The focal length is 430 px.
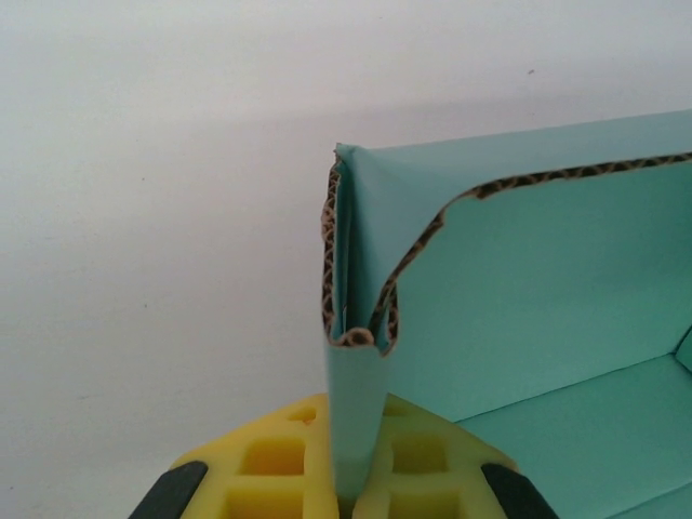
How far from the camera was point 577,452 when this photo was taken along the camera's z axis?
5.94 inches

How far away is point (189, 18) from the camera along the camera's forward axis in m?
0.22

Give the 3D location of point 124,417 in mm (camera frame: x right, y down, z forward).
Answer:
(-81, 59, 156)

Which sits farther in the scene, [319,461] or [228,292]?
[228,292]

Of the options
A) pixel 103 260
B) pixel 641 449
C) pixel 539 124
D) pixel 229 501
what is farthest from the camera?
pixel 539 124

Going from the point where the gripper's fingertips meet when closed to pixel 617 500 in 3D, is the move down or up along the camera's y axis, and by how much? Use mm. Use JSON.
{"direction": "down", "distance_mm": 48}

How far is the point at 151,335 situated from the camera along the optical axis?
6.54 inches

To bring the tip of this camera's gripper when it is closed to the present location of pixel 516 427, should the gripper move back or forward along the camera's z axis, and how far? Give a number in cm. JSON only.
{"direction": "forward", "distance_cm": 5.9}

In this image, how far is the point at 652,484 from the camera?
147 millimetres

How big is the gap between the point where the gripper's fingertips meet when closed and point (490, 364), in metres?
0.06

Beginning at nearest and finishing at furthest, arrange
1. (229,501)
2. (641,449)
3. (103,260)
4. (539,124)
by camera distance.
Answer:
(229,501) → (641,449) → (103,260) → (539,124)

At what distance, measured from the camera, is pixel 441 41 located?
9.12 inches

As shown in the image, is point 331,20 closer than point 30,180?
No

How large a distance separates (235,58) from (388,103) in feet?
0.27

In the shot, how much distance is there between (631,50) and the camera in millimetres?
244

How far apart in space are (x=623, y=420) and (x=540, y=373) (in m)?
0.04

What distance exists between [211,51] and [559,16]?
20.1 cm

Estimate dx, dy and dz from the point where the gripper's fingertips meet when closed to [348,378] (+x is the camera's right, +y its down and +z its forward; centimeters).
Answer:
(-0.1, -1.9, -3.9)

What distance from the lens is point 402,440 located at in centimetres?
7.1

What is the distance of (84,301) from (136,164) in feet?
0.21

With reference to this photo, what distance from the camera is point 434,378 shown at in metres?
0.13

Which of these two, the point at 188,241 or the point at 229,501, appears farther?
the point at 188,241

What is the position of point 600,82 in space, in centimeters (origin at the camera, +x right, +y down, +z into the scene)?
(14.4, -9.8, 23.3)

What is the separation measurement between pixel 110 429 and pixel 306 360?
2.97 inches

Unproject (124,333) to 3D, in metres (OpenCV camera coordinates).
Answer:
(-0.085, 0.029, 0.165)

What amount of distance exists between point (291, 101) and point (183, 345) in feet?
0.41

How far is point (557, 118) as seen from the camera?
22.2 centimetres
